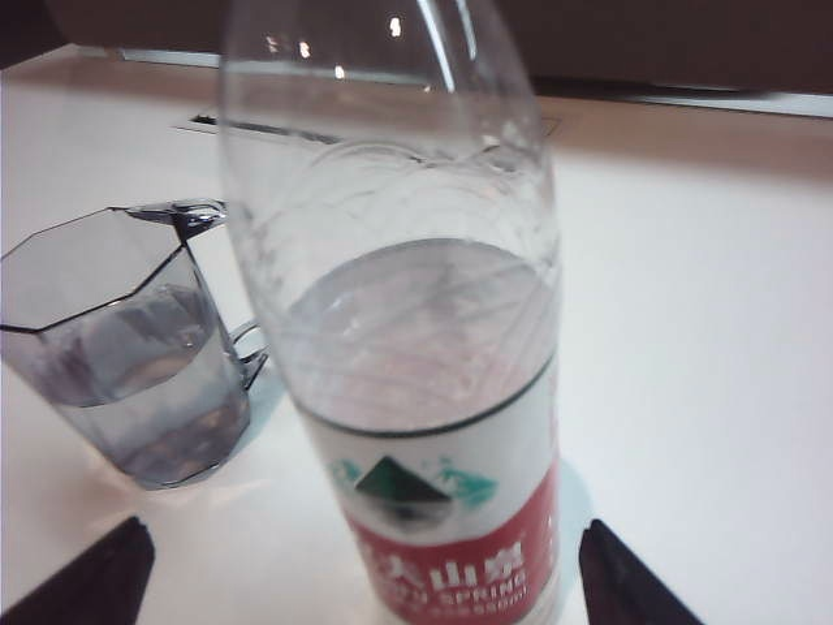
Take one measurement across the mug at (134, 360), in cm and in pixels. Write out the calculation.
Real size: about 12.3 cm
Edge pixels: (92, 212), (170, 488)
Size in pixels = sqrt((170 - 92)^2 + (488 - 212)^2) = 287 px
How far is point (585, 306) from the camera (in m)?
0.318
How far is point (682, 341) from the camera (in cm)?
28.9
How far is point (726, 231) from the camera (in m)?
0.350
